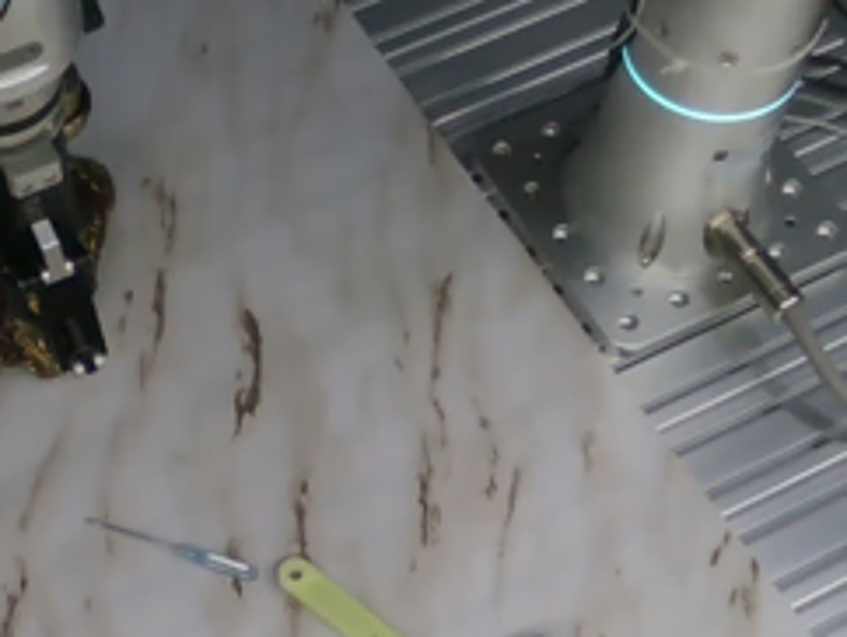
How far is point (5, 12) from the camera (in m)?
0.71
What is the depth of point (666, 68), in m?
1.07
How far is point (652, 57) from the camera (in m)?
1.07
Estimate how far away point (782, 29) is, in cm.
101.6
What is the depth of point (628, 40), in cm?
110.0
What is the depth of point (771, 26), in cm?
101.1
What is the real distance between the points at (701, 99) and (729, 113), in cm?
2.3
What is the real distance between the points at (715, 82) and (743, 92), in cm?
2.2
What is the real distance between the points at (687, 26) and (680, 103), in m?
0.07
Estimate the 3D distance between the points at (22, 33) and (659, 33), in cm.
49.9
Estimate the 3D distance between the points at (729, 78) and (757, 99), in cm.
3.4
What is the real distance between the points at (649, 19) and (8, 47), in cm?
50.4
